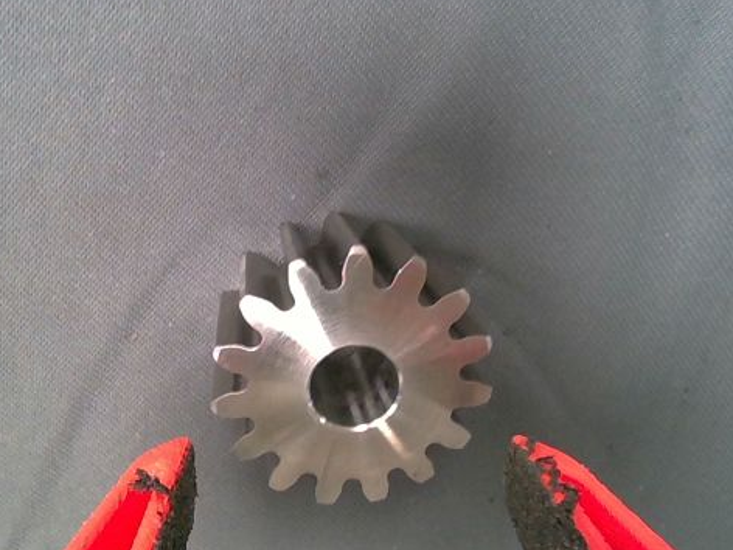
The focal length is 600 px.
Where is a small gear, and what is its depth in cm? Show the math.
Pixel: (328, 421)
Edges: (316, 478), (398, 237)
Size in pixels = √((398 − 316)² + (478 − 237)²) = 255 px
Actual size ≈ 4.4 cm
Depth = focal length × actual size / size in pixels = 600 × 4.4 / 255 = 10.4 cm
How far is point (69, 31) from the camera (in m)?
0.104
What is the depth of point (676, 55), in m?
0.114
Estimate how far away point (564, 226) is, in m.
0.124
